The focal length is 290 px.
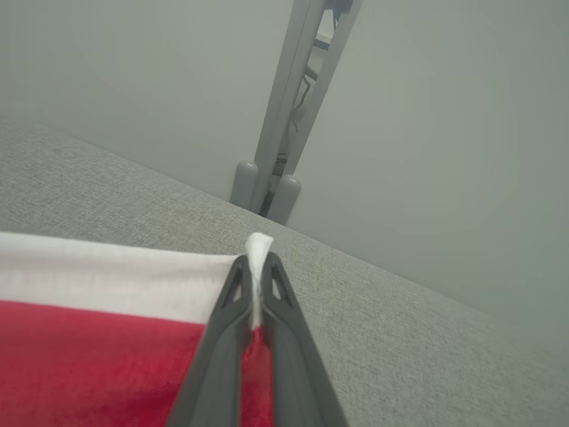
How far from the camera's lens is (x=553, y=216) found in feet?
1.301

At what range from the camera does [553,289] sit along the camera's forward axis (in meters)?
0.450

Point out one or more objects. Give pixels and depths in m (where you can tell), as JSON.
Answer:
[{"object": "garment", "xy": [22, 350]}, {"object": "grey post", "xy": [283, 117], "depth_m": 0.439}]

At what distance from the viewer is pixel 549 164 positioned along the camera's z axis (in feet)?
1.202

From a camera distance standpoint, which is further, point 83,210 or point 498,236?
point 498,236

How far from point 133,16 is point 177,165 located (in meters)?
0.238

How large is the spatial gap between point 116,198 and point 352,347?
193mm

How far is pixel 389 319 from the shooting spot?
8.48 inches

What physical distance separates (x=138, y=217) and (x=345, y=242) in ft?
1.312

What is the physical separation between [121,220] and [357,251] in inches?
16.74

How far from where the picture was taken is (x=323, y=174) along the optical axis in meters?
0.473

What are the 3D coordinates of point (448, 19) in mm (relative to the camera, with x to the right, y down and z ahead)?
(175, -208, 323)

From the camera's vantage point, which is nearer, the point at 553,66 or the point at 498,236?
the point at 553,66

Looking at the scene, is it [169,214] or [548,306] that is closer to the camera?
[169,214]

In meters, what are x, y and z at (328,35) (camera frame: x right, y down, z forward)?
(0.054, -0.222, 0.367)

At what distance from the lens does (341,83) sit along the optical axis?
1.283 ft

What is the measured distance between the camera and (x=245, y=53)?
392 mm

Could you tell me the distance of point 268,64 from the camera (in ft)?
1.298
